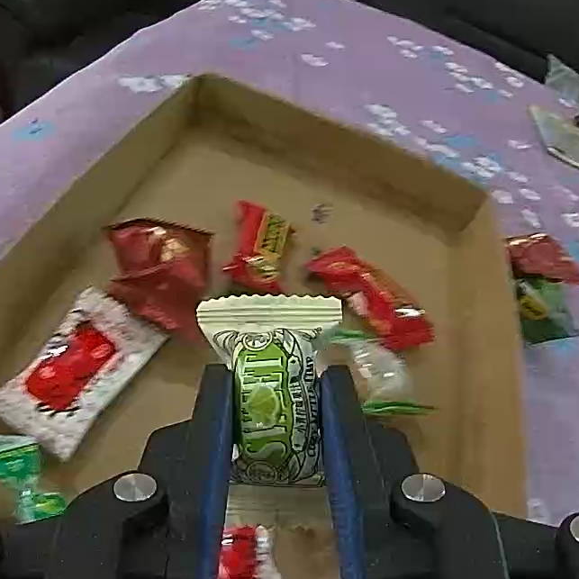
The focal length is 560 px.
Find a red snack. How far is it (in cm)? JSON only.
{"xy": [348, 275], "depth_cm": 26.7}
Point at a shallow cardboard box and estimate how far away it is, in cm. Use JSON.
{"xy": [223, 141], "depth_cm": 35.3}
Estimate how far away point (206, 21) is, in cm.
50.0
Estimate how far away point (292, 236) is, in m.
0.300
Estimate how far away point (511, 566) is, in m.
0.061
